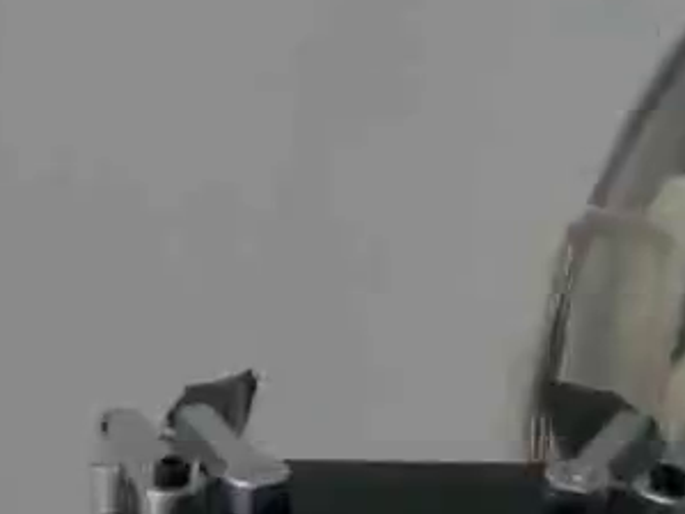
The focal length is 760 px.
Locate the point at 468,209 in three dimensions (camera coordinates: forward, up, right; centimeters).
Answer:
(61.7, 3.9, 10.4)

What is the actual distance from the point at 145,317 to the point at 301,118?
194mm

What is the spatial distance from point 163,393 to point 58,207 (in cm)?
15.7

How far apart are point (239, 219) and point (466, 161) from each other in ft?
0.628

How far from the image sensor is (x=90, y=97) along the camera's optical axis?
569mm

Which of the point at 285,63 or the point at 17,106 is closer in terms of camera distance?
the point at 17,106

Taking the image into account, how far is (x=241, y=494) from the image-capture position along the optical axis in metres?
0.125

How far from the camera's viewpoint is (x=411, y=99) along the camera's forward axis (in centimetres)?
61.6

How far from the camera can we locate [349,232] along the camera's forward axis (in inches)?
23.60

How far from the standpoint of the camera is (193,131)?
583 millimetres

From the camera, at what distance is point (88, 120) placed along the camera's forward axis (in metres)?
0.568

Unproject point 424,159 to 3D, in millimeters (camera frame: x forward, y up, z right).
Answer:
(614, 80, 68)

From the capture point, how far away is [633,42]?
65.4 centimetres

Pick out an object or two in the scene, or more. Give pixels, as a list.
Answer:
- cover [642,239]

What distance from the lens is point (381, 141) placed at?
61.0 cm

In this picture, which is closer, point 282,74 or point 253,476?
point 253,476

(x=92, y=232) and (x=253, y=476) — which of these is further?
(x=92, y=232)

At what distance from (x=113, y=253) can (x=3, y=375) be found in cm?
11.3
